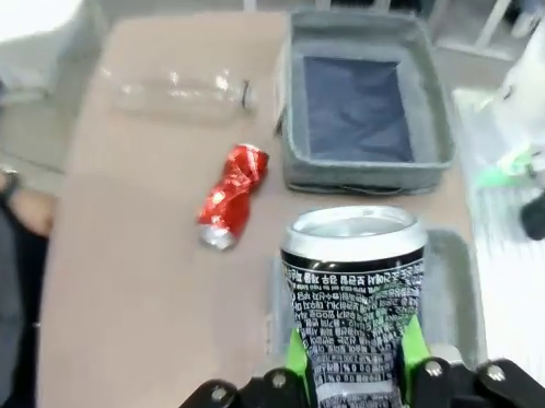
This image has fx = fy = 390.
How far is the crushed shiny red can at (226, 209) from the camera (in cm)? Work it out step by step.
Actual span ≈ 13.4 cm
Edges: (212, 245), (252, 146)
Span in the image = √((252 − 212)² + (245 − 146)²) = 107 px
Depth = focal length × actual span / span in the image = 390 × 13.4 / 107 = 48.8 cm
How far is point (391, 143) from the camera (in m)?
0.565
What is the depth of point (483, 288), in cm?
65.0
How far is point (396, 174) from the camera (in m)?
0.472
